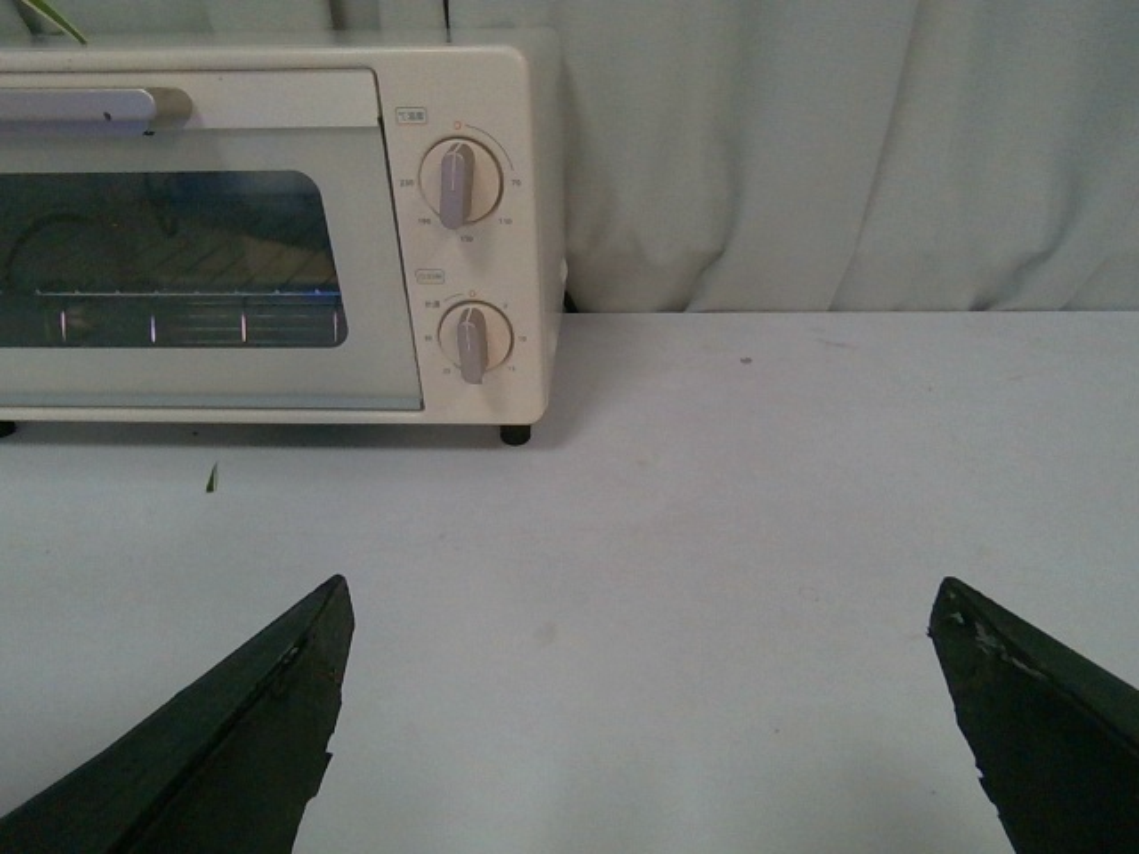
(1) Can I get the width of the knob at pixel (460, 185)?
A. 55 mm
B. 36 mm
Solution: B
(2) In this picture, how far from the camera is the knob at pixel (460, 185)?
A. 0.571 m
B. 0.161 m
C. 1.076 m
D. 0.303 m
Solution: D
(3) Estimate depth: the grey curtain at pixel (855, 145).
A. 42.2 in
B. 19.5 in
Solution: B
